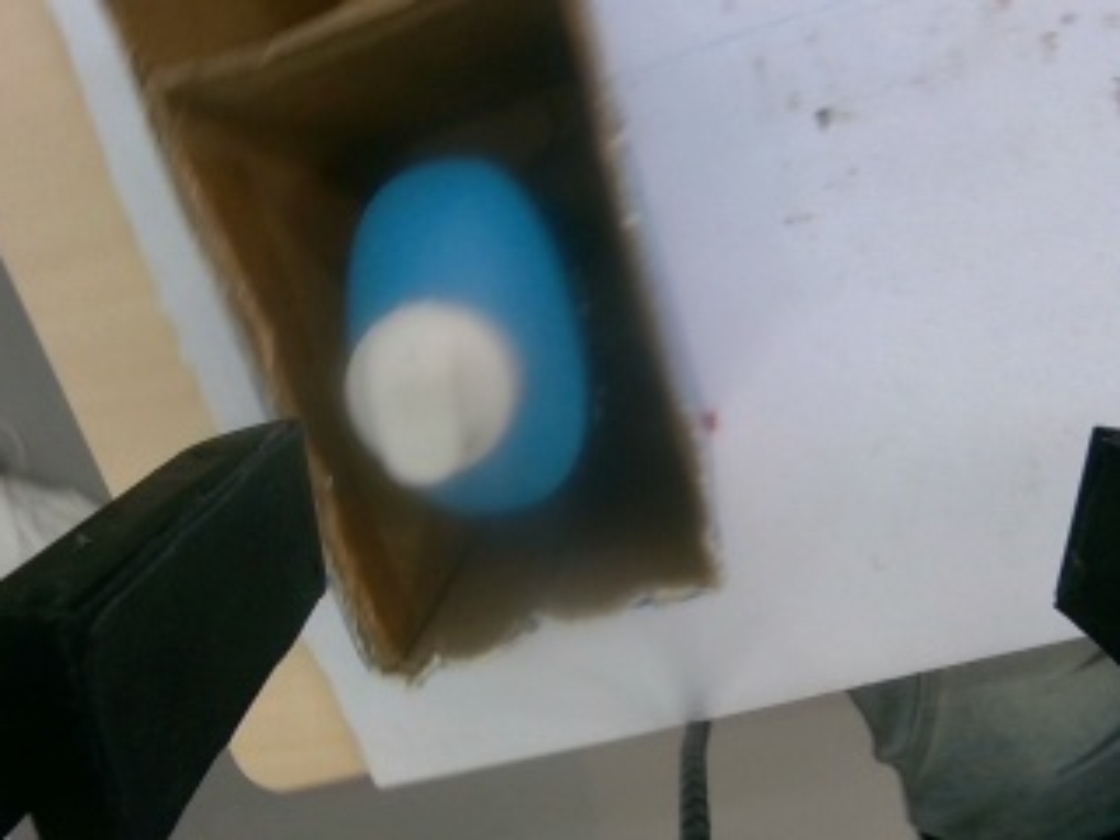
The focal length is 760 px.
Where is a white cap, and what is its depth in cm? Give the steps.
Pixel: (435, 365)
Edge pixels: (360, 437), (506, 340)
Span in pixels = sqrt((506 - 360)^2 + (437 - 340)^2) = 175 px
Real span ≈ 3.3 cm
Distance from the camera = focal length * real span / span in pixels = 760 * 3.3 / 175 = 14.3 cm
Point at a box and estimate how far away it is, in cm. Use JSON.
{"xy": [306, 92], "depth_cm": 19.7}
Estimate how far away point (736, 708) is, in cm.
36.9
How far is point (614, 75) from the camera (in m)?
0.31
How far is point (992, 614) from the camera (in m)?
0.35
